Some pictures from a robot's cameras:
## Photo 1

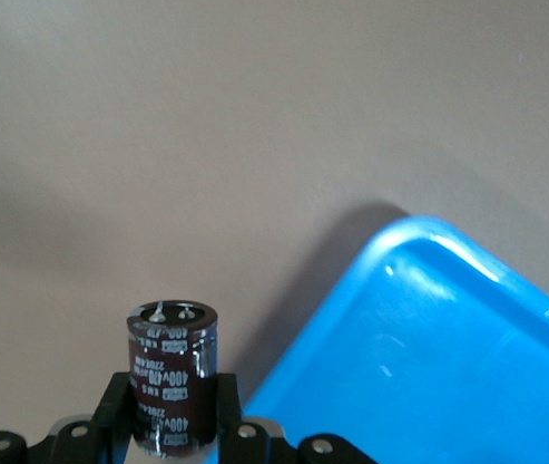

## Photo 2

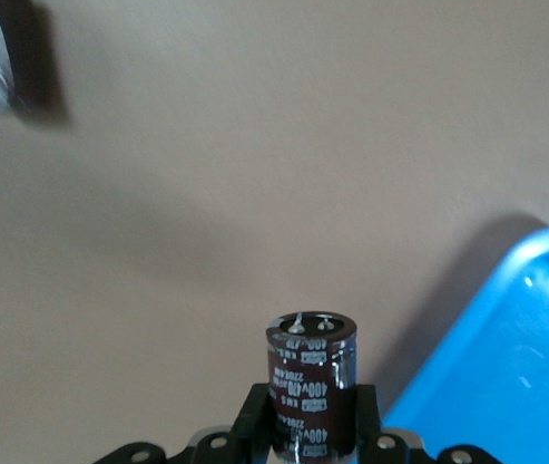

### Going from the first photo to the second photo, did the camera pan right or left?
left

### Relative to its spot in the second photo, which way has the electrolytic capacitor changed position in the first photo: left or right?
left

